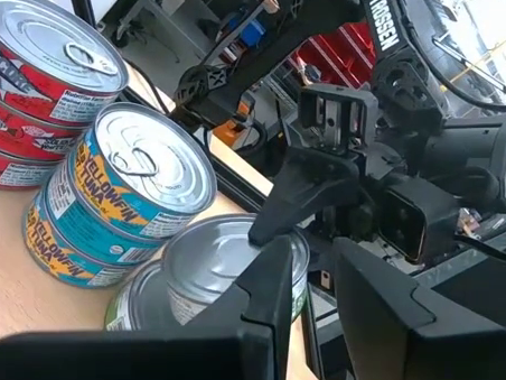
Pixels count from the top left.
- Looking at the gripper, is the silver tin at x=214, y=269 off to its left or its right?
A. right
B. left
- B. left
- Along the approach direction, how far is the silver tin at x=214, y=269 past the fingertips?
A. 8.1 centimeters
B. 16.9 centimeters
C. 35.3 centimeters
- A. 8.1 centimeters
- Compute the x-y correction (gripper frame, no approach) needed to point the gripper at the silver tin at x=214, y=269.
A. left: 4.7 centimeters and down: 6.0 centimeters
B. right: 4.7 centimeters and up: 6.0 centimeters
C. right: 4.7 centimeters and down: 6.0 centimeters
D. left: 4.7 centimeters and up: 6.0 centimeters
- A. left: 4.7 centimeters and down: 6.0 centimeters
